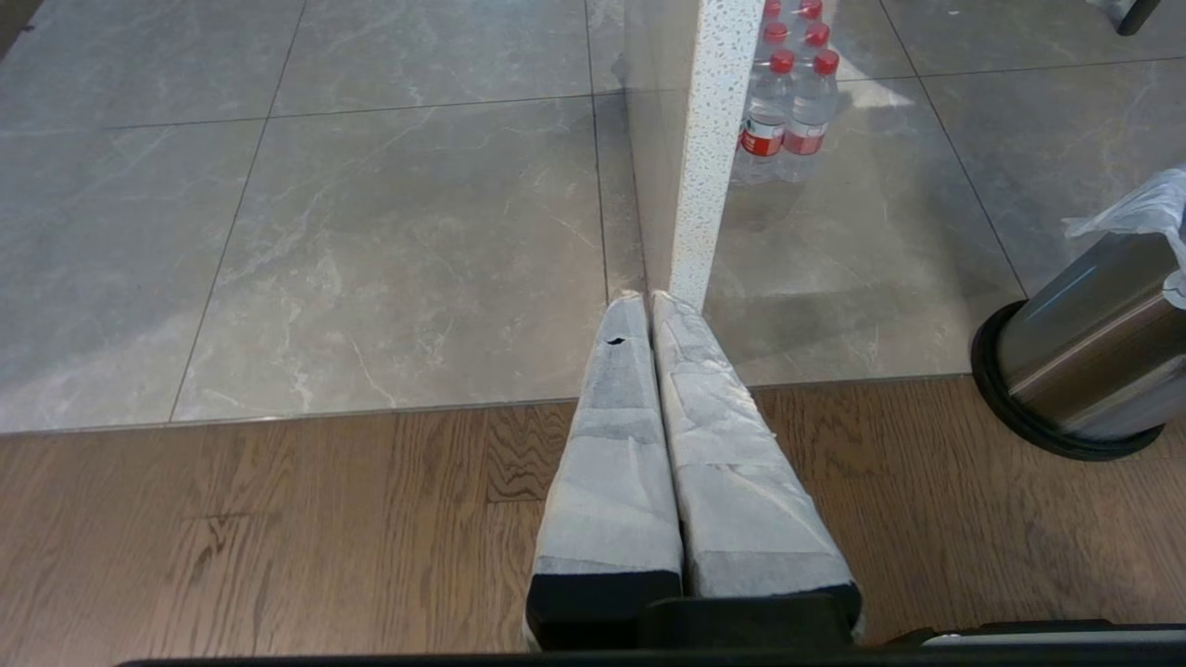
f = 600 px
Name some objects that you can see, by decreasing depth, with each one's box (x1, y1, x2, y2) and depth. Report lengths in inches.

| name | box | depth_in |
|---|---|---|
| plastic water bottle | [734, 49, 794, 184] | 37.4 |
| plastic water bottle | [751, 21, 789, 82] | 34.0 |
| plastic water bottle | [779, 49, 839, 182] | 33.8 |
| plastic water bottle | [788, 21, 830, 78] | 33.8 |
| metal trash can | [972, 233, 1186, 460] | 25.3 |
| white speckled panel | [625, 0, 763, 308] | 16.7 |

